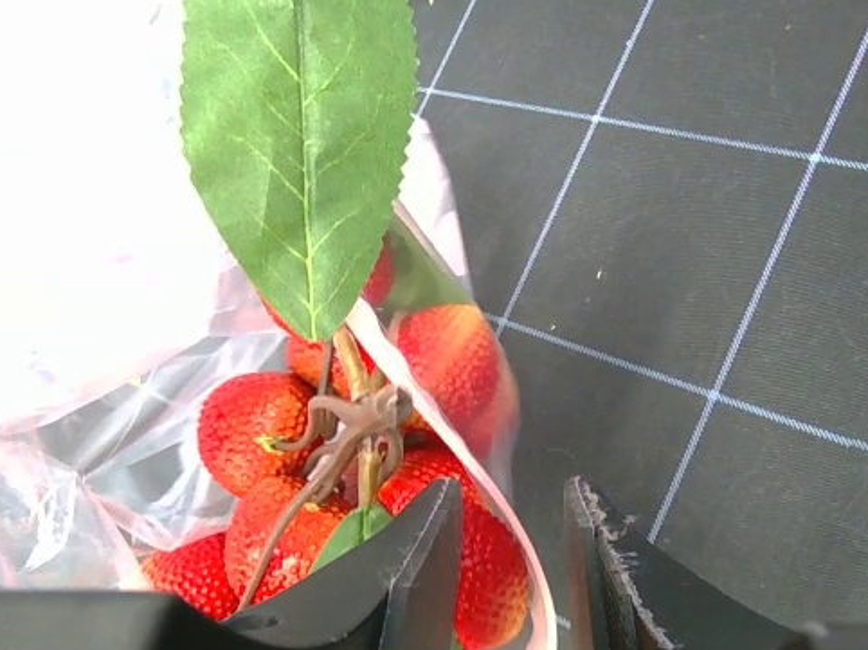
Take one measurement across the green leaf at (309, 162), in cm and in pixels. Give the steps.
Real size ≈ 3.7 cm
Edge pixels: (189, 162), (402, 162)
Apparent size = 402 - 189 = 213 px
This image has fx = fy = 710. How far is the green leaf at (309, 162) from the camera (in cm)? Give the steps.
Distance from the camera = focal length · real size / apparent size = 710 · 3.7 / 213 = 12.3 cm
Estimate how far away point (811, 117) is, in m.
0.29
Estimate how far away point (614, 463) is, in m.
0.29
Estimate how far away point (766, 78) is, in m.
0.30
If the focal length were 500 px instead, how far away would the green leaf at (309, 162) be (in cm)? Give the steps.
Distance from the camera = focal length · real size / apparent size = 500 · 3.7 / 213 = 8.7 cm
